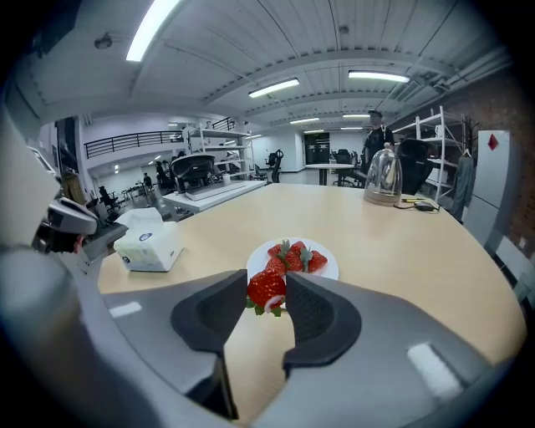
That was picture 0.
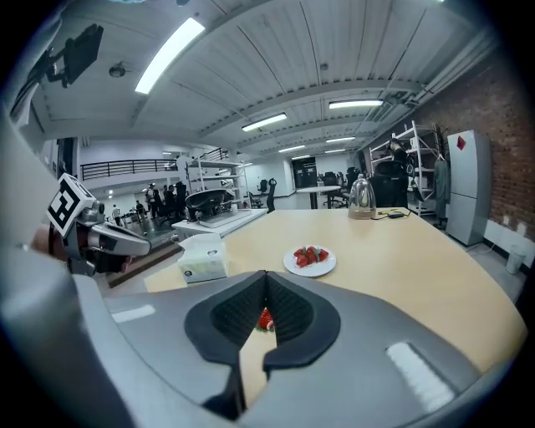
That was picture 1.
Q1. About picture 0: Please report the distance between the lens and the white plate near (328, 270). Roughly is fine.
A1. 0.2 metres

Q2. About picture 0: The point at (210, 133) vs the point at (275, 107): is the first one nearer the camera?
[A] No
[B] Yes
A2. B

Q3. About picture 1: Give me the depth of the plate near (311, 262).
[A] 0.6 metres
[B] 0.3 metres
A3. B

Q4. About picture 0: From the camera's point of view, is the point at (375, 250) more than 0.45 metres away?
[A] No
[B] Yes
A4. A

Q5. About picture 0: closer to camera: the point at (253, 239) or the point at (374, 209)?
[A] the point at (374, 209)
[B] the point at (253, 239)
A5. B

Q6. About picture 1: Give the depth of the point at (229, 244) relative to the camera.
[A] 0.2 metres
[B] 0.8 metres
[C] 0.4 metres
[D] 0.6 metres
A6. D

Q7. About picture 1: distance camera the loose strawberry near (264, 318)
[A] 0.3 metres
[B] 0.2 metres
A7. B

